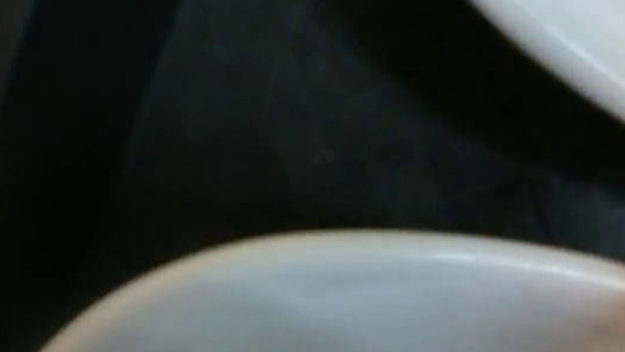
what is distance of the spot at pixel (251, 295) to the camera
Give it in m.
0.109

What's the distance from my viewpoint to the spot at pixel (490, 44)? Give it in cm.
12.8

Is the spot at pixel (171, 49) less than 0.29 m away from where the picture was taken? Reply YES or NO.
YES

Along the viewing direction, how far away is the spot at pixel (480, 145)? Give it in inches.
5.1

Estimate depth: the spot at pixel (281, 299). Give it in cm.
11.0

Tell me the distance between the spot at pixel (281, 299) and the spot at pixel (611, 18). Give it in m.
0.043

